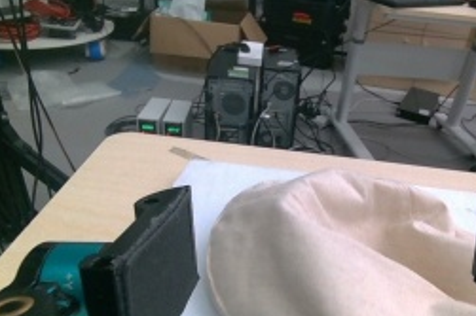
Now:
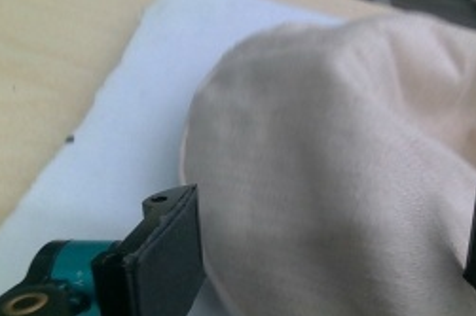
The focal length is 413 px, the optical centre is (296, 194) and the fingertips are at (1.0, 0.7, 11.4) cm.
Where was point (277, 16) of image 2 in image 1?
[258, 175]
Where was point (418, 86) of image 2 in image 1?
[336, 208]
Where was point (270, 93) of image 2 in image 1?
[252, 222]
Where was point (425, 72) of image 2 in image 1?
[339, 200]
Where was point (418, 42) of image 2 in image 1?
[332, 184]
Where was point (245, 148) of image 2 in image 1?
[242, 251]
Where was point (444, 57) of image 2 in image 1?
[351, 190]
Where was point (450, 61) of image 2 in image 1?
[355, 191]
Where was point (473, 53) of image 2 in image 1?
[368, 185]
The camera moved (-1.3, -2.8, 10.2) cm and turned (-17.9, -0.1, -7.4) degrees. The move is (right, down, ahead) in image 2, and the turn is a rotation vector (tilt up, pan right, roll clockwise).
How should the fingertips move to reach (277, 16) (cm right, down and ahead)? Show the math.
In image 1: (258, 175)
Lens distortion: small, but the shift is too small to rely on once the turn is undone
Depth ≈ 23.6 cm
Right of the camera ≈ -1.0 cm
Down from the camera ≈ -10.3 cm
From the fingertips = (right, down, depth) − fingertips = (-1.0, -10.3, 23.6) − (1.0, 0.7, 11.4) = (-2.0, -11.0, 12.2) cm
If I closed now, would that point be between the fingertips? no
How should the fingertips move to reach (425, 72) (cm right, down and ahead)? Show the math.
In image 1: (339, 200)
Lens distortion: small
Corrected for the turn = (339, 200) rotated by (17.9, 0.1, 7.4) degrees = (349, 74)
Disparity in x = 349 − 425 = -76 px
Pixels from centre = 349 − 296 = 53 px
Depth = (focal length × move right − pixels from centre × move ahead) ÷ disparity = (413 × (-1.3) − 53 × 10.2) ÷ (-76) = (-536.9 − 540.6) ÷ (-76) = -1077.5 ÷ (-76) = 14.2 cm
Right of the camera = (x − centre x) × depth ÷ focal length = (425 − 296) × 14.2 ÷ 413 = 4.4 cm
Down from the camera = (y − centre y) × depth ÷ focal length = (72 − 194) × 14.2 ÷ 413 = -4.2 cm
From the fingertips = (right, down, depth) − fingertips = (4.4, -4.2, 14.2) − (1.0, 0.7, 11.4) = (3.4, -4.9, 2.8) cm
If I closed now, would that point be between the fingertips? no
